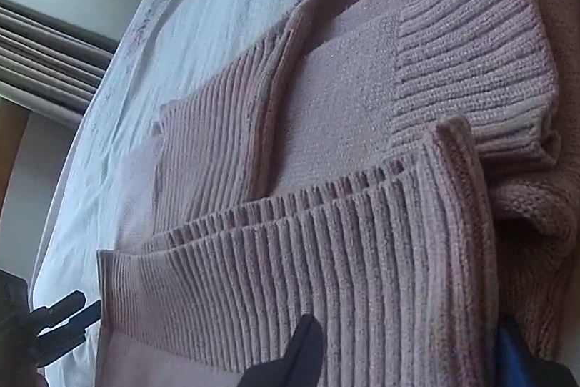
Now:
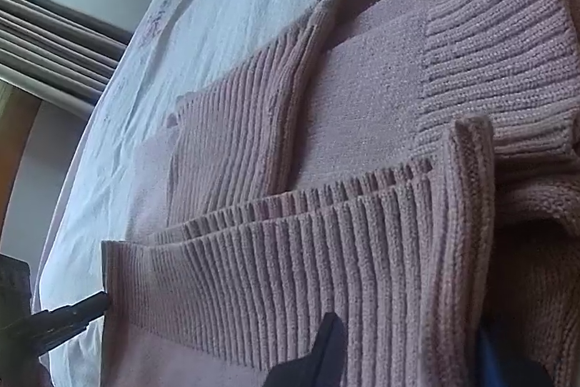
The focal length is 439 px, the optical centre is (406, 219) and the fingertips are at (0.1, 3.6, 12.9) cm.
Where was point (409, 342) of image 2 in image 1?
[388, 344]
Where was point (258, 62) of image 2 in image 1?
[237, 69]
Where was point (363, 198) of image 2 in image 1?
[338, 202]
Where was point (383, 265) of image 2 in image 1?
[359, 268]
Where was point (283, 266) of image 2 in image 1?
[263, 271]
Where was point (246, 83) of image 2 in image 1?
[225, 90]
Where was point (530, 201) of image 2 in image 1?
[500, 201]
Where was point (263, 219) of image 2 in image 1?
[243, 226]
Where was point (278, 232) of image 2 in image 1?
[257, 237]
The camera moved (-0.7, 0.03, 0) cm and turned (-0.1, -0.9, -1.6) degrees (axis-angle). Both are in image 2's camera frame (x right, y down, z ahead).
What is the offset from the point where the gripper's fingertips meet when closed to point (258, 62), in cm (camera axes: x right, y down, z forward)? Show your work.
Match in image 1: (237, 69)
Lens distortion: too large to triangulate
Depth by eye ≈ 25.1 cm
Right of the camera ≈ -9.3 cm
Down from the camera ≈ -9.8 cm
Offset = (right, down, depth) - fingertips = (-9.3, -9.8, 25.1) - (0.1, 3.6, 12.9) = (-9.4, -13.4, 12.2) cm
Between the fingers? no
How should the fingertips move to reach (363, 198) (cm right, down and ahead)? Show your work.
Match in image 1: (338, 202)
Lens distortion: too large to triangulate
Depth by eye ≈ 15.7 cm
Right of the camera = (x - centre x) * depth / focal length = (363 - 406) * 15.7 / 439 = -1.5 cm
Down from the camera = (y - centre y) * depth / focal length = (198 - 219) * 15.7 / 439 = -0.8 cm
Offset = (right, down, depth) - fingertips = (-1.5, -0.8, 15.7) - (0.1, 3.6, 12.9) = (-1.6, -4.4, 2.8) cm
Between the fingers? no
